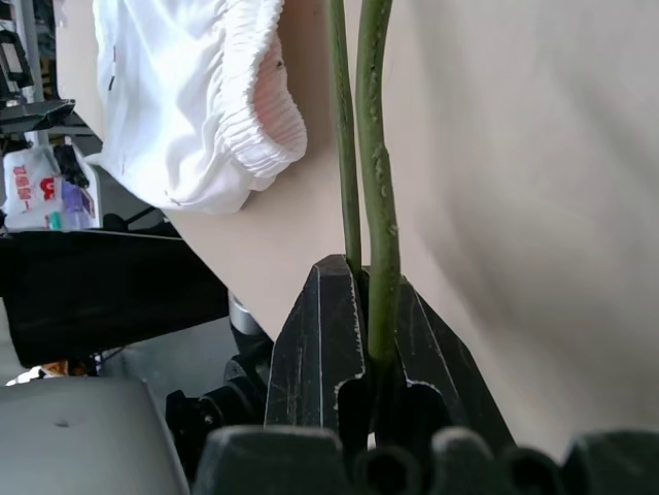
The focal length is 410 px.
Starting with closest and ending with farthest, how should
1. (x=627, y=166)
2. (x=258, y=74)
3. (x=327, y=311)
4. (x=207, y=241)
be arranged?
(x=327, y=311) < (x=627, y=166) < (x=258, y=74) < (x=207, y=241)

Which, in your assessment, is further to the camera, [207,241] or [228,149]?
[207,241]

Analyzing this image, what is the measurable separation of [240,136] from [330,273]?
4.43 inches

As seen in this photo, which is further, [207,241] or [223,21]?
[207,241]

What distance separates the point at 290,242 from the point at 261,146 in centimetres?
5.0

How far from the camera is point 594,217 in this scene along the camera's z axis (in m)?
0.10

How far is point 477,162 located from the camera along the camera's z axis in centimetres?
12.0

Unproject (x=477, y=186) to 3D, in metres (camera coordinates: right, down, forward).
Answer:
(0.045, -0.018, 0.121)

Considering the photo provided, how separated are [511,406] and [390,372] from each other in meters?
0.08

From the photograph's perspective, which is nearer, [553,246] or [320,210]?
[553,246]

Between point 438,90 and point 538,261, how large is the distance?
59mm

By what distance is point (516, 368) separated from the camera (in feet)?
0.40

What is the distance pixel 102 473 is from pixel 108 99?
0.29 metres

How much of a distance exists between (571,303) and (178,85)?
0.687ft

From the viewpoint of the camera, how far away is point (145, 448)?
267mm

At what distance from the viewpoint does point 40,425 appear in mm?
266

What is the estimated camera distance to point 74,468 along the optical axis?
0.25 meters

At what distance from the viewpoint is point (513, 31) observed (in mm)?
107

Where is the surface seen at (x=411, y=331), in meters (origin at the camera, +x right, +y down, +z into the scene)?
(0.014, 0.014, 0.066)

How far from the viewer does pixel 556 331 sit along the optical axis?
0.11 m

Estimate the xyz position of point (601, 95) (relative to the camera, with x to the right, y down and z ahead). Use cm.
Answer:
(6.5, -3.5, 9.5)

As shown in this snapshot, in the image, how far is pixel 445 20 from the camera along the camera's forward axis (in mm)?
121

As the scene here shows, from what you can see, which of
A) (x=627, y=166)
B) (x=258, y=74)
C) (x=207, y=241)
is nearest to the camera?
(x=627, y=166)
